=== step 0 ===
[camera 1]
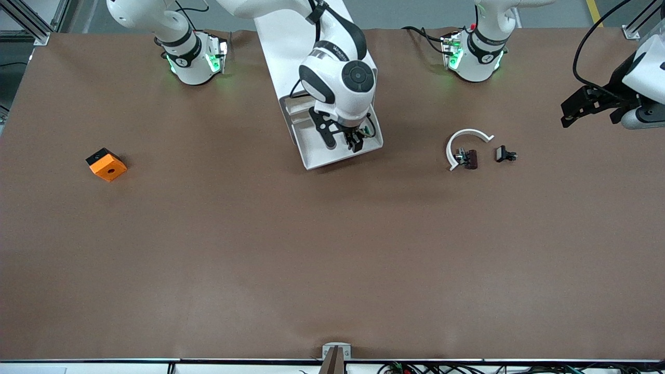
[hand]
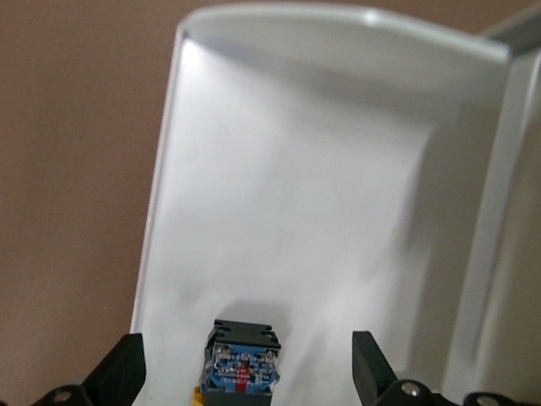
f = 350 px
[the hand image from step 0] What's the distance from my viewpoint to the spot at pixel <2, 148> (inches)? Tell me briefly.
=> Estimated at 9.2 inches.
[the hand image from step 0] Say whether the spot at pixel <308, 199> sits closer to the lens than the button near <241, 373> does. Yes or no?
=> No
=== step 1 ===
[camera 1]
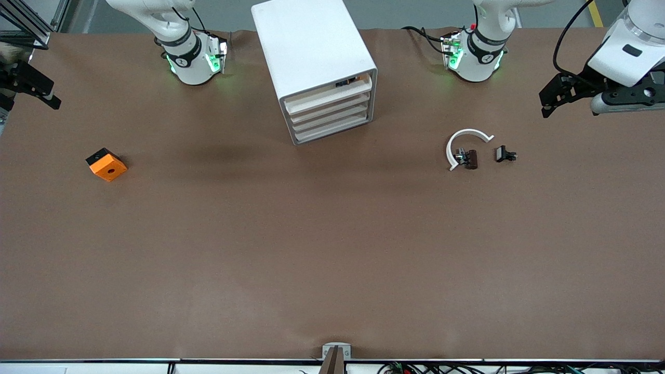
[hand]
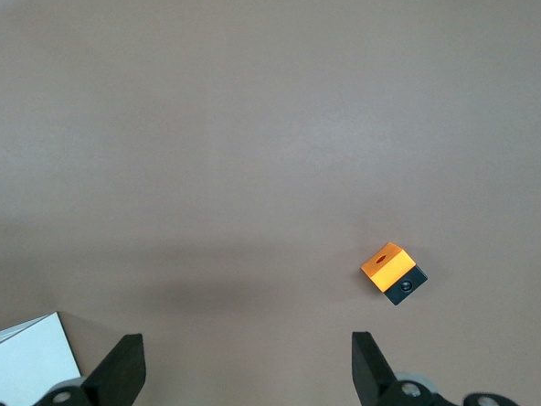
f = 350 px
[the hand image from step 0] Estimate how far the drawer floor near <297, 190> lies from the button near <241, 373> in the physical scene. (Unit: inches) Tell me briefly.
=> Roughly 3.9 inches in a straight line.
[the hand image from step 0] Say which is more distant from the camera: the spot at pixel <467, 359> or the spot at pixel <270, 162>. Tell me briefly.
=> The spot at pixel <270, 162> is deeper.
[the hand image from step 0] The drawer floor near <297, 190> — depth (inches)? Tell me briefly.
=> Looks like 7.8 inches.
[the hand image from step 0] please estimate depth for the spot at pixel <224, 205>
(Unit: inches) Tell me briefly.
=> Depth: 7.5 inches.
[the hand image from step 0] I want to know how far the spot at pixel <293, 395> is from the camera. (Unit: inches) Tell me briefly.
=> Estimated at 8.3 inches.
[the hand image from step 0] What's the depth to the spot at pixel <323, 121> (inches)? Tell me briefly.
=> Somewhere near 7.8 inches.
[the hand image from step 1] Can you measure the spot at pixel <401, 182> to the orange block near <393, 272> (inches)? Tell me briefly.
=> The distance is about 6.6 inches.
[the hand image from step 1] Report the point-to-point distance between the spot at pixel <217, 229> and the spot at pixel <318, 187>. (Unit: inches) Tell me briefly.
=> Approximately 7.9 inches.
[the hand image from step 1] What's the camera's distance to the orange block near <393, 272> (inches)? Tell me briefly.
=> Its depth is about 22.6 inches.
